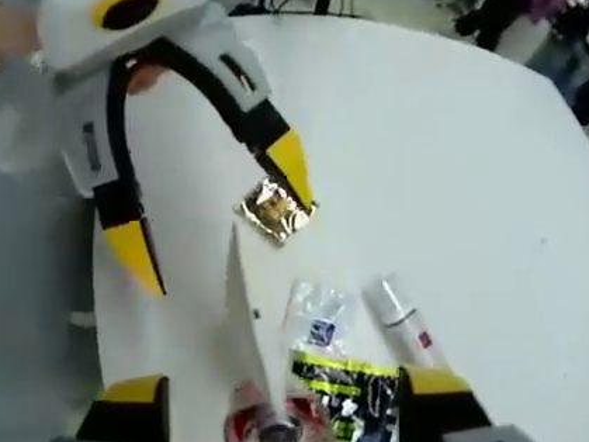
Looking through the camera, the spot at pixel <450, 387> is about 7.4 cm away.
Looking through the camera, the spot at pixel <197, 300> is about 25.0 cm away.
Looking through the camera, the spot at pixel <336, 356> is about 24.7 cm away.
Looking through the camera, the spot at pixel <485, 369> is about 25.7 cm away.
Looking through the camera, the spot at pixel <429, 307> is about 27.7 cm away.
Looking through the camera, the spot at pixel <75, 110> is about 10.7 cm away.
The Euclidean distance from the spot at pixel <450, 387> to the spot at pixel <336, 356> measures 18.7 cm.
